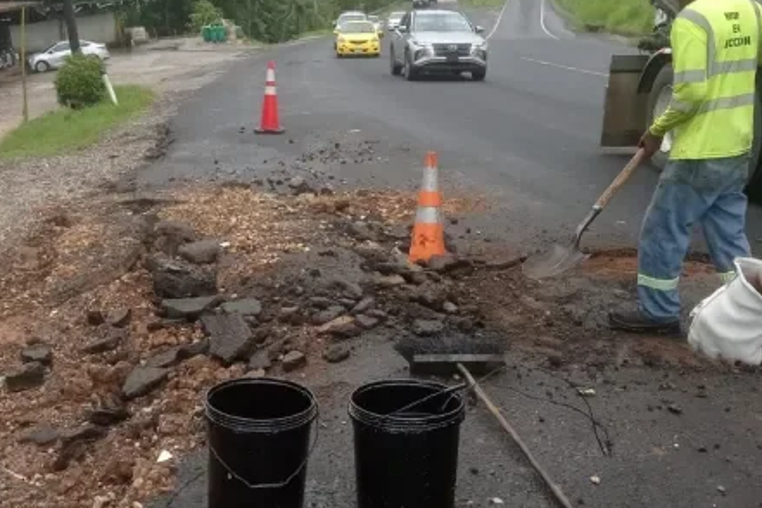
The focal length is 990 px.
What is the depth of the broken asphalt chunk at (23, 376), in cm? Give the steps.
Edges: (4, 384), (47, 369)
Physical span: about 23.5 cm
Apparent span = sqrt((47 - 4)^2 + (384 - 369)^2) = 46 px
Depth = focal length * physical span / apparent span = 990 * 23.5 / 46 = 505.8 cm
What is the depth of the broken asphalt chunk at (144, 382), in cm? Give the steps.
Edges: (121, 395), (166, 369)
Physical span: about 25.4 cm
Apparent span = sqrt((166 - 121)^2 + (395 - 369)^2) = 52 px
Depth = focal length * physical span / apparent span = 990 * 25.4 / 52 = 483.6 cm
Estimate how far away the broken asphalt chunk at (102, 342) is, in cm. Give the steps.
Edges: (82, 349), (121, 337)
Physical span: about 22.9 cm
Apparent span = sqrt((121 - 82)^2 + (349 - 337)^2) = 41 px
Depth = focal length * physical span / apparent span = 990 * 22.9 / 41 = 553.0 cm
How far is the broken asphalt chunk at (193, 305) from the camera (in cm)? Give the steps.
Edges: (158, 307), (220, 301)
Physical span: about 35.4 cm
Apparent span = sqrt((220 - 158)^2 + (307 - 301)^2) = 62 px
Depth = focal length * physical span / apparent span = 990 * 35.4 / 62 = 565.3 cm
